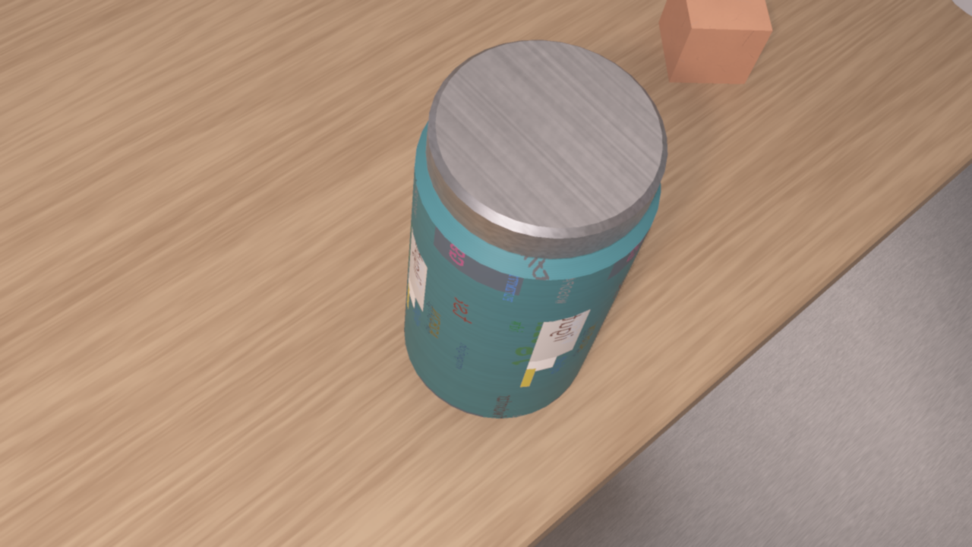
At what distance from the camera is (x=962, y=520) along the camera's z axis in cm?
119.3

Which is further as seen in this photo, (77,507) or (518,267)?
(77,507)

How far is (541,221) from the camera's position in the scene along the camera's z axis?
250mm

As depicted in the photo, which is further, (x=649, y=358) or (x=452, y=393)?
(x=649, y=358)

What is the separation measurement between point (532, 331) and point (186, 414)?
0.480ft

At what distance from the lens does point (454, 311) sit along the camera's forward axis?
299 millimetres

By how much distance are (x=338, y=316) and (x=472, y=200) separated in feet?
0.49

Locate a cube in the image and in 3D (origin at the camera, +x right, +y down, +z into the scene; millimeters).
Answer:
(713,39), at (103, -106, 434)

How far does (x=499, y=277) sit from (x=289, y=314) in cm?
14.3

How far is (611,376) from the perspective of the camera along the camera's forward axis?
1.264ft

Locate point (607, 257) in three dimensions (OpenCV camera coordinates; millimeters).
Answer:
(34, -4, 268)

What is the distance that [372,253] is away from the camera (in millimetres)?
400

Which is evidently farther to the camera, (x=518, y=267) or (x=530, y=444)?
(x=530, y=444)

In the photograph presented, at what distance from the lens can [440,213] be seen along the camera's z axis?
0.27 m

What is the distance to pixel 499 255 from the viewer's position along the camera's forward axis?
0.26 m

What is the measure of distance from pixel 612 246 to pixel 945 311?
4.014 ft

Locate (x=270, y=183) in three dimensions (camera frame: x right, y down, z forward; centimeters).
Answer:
(-9.2, -3.8, 41.1)

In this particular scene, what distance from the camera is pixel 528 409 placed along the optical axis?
0.36 m
